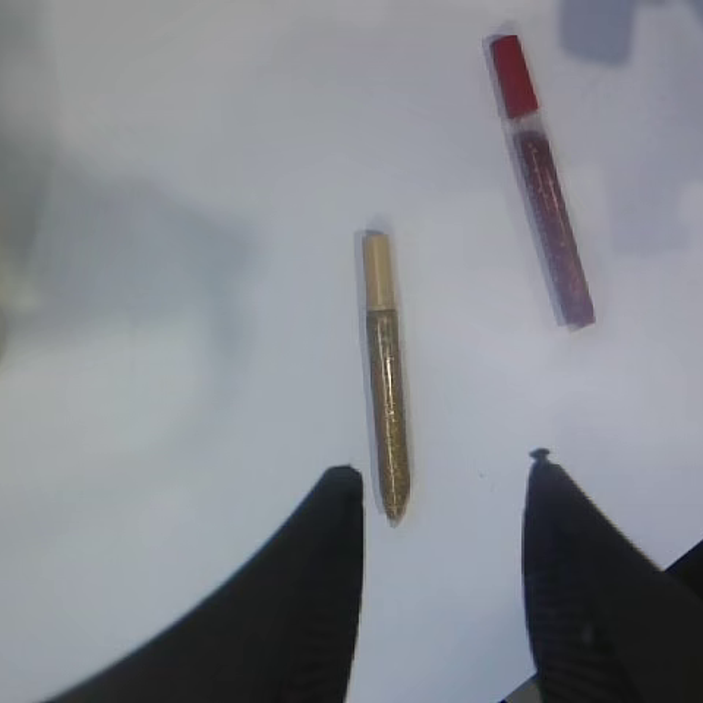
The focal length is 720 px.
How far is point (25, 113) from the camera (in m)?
0.294
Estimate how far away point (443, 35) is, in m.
0.311
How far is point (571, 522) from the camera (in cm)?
9.6
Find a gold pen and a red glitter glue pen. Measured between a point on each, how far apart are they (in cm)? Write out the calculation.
Gold pen: pixel (377, 248), depth ~ 30.7 cm
Red glitter glue pen: pixel (529, 139), depth ~ 31.5 cm
Offset in the image plane ~ 8.2 cm
Depth offset = 31.5 - 30.7 = 0.8 cm
Distance = sqrt(offset in the image plane**2 + depth offset**2) = sqrt(8.2**2 + 0.8**2) = 8.2 cm
